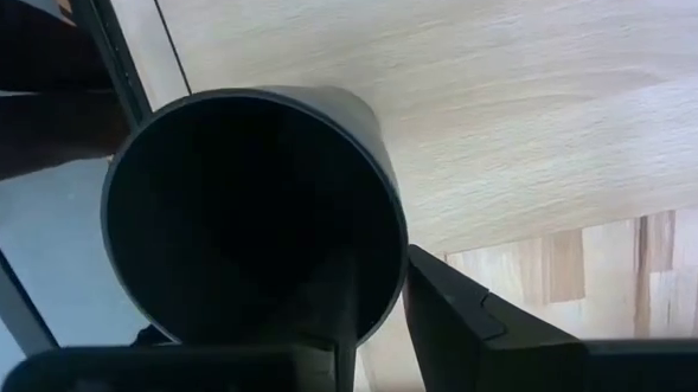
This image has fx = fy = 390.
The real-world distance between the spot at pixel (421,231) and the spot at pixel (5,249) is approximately 150.0 centimeters.
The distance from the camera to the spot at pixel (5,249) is 121.2 centimeters.
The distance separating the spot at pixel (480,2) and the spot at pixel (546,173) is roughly 9.8 centimeters.
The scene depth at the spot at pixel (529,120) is 20.7 centimeters.
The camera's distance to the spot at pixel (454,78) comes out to 20.4 centimeters.
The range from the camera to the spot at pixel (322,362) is 3.8 centimeters.
